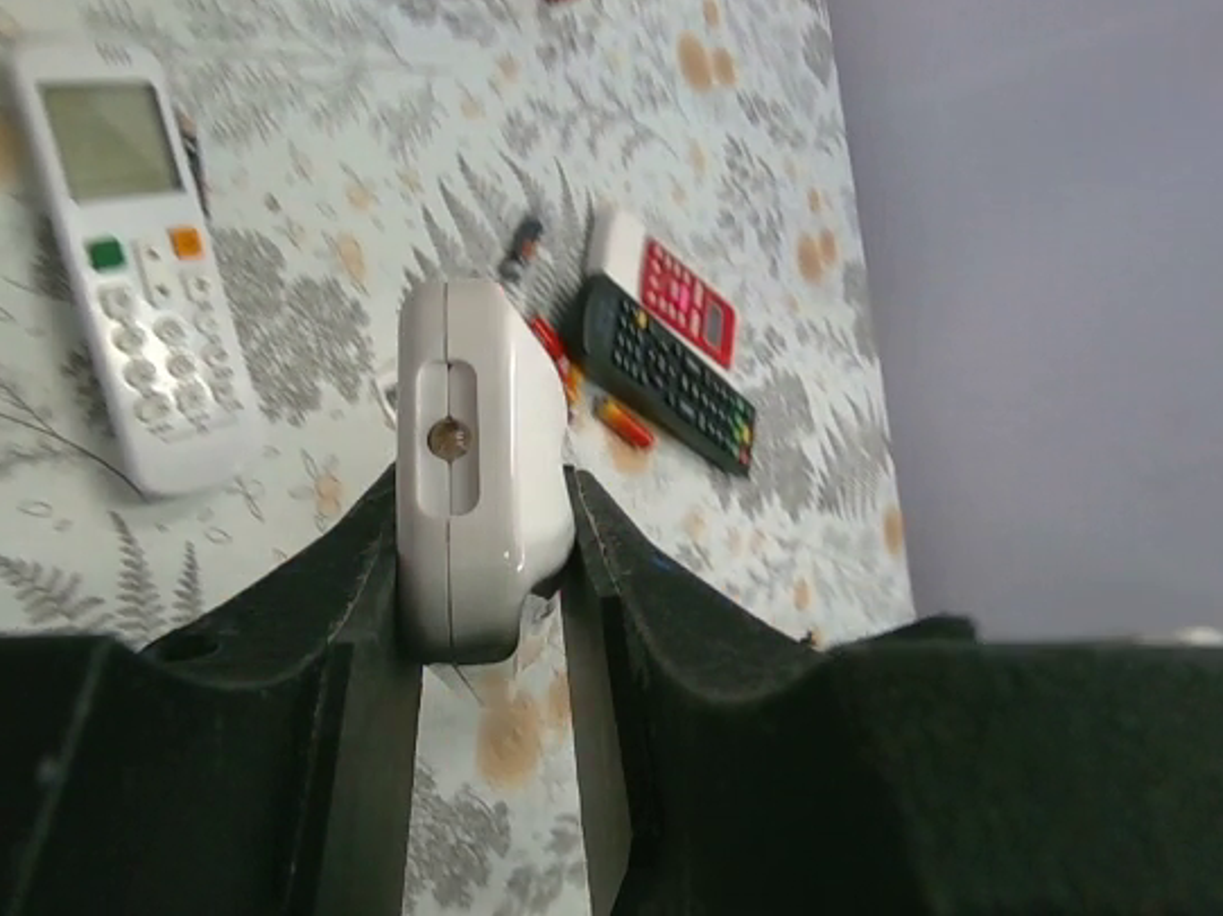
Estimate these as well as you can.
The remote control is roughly 0.05 meters across.
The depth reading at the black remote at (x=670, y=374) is 0.47 meters.
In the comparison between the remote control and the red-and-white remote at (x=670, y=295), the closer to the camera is the remote control.
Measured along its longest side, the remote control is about 0.14 meters.
